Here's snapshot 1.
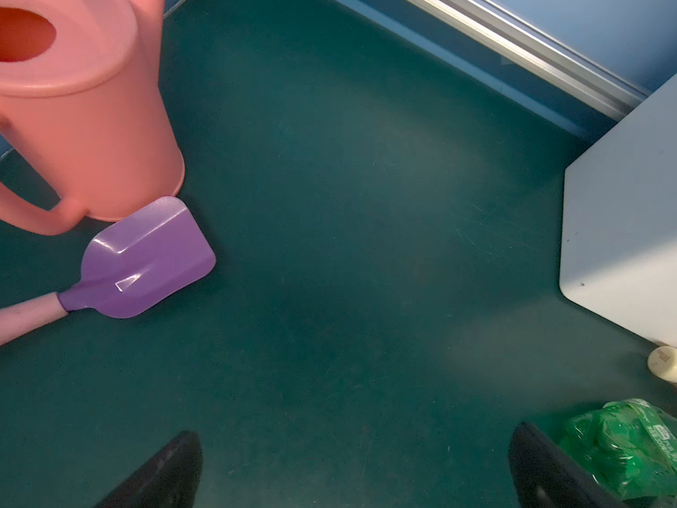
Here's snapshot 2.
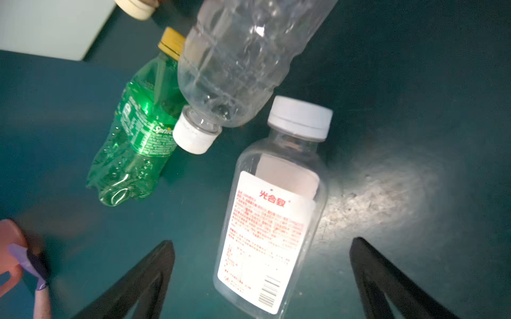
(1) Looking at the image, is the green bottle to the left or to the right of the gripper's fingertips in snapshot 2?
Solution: left
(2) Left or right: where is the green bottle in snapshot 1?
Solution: right
